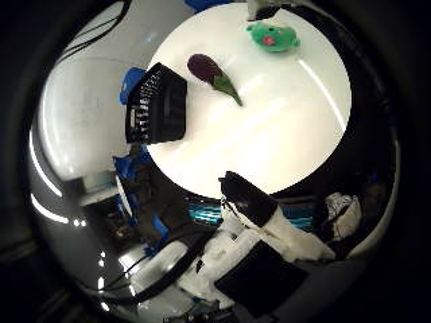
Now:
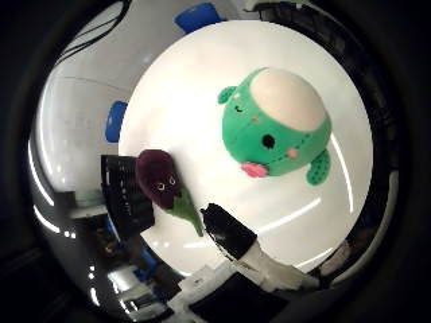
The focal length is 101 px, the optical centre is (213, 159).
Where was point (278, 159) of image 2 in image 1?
[275, 36]
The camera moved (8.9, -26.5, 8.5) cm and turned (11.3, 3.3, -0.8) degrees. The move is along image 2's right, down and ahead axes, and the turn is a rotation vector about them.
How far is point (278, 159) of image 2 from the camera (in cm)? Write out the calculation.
Match in image 1: (275, 36)
Lens distortion: too large to triangulate
Depth by eye ≈ 7.6 cm
